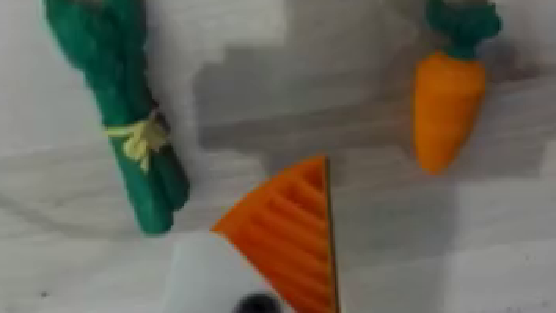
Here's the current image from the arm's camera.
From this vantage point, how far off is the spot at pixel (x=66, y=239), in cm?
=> 26.9 cm
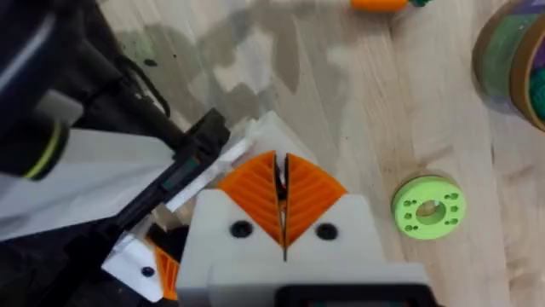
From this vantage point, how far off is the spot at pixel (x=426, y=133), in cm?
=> 38.1 cm
